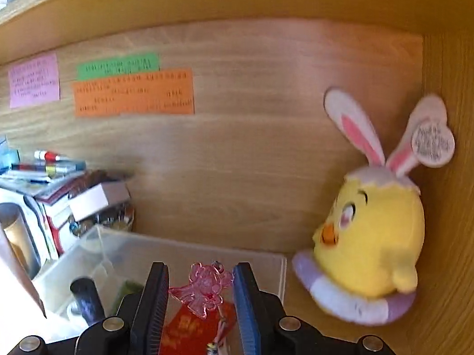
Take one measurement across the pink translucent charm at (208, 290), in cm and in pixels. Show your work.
True size ≈ 2.2 cm
Endpoints: (189, 273), (222, 302)
Size in pixels = √((222 - 189)² + (302 - 273)²) = 44 px
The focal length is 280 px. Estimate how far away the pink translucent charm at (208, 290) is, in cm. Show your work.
Distance from the camera = focal length × true size / size in pixels = 280 × 2.2 / 44 = 14.0 cm
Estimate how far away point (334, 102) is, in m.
0.297
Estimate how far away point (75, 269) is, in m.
0.327
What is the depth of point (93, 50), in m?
0.360
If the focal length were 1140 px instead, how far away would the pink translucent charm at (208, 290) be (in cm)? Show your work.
Distance from the camera = focal length × true size / size in pixels = 1140 × 2.2 / 44 = 57.0 cm
